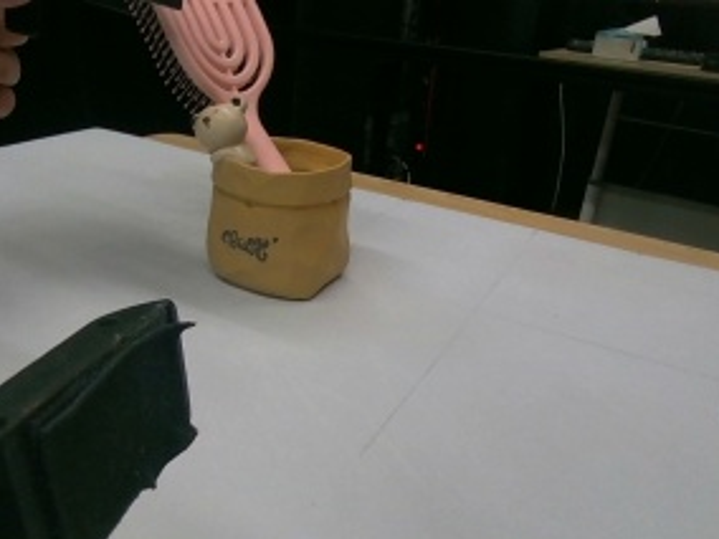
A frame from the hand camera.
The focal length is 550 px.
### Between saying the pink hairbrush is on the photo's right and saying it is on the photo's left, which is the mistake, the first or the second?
the first

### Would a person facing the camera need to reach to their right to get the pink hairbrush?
yes

